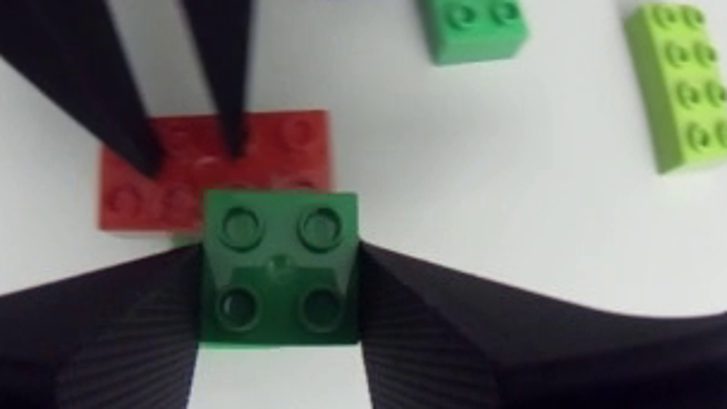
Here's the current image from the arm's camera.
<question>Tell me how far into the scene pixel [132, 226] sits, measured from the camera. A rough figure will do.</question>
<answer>Roughly 13 cm from the viewpoint.</answer>
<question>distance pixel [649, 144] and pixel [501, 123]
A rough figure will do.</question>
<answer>Approximately 6 cm.</answer>
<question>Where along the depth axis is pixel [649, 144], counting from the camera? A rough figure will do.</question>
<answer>About 19 cm.</answer>
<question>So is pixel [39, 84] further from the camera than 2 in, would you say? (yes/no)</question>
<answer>Yes.</answer>
